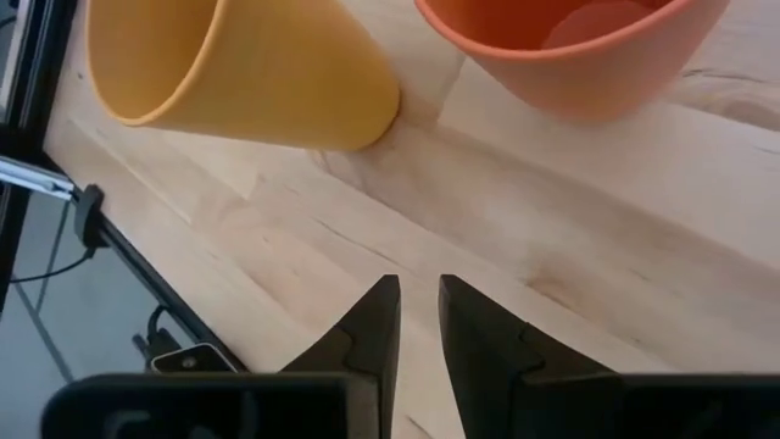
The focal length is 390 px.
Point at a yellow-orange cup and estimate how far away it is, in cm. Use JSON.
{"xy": [263, 71], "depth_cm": 13.0}
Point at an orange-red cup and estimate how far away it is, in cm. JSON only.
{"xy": [583, 55], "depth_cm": 8.0}
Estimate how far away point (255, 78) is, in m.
0.129
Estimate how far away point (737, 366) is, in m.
0.141
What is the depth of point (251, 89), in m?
0.130
